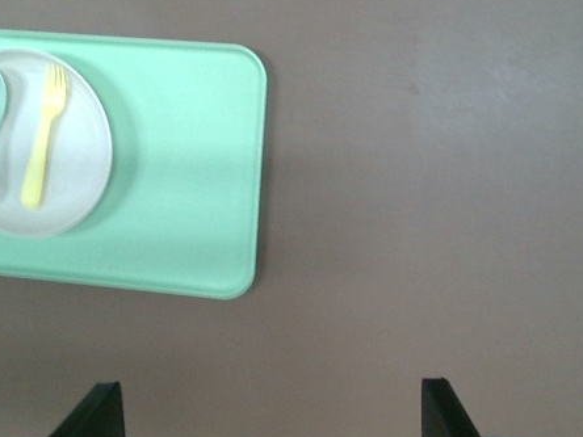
Distance of the tray at (x=187, y=173) from camera < 30 cm? (Y/N)
N

Say how far point (x=523, y=187) is from point (x=440, y=152). Report lengths in cm. Leave out the unit.
9.1

Checking: how far is point (x=474, y=20) from my camera right now (cm)? Leave out the unit.
48.4

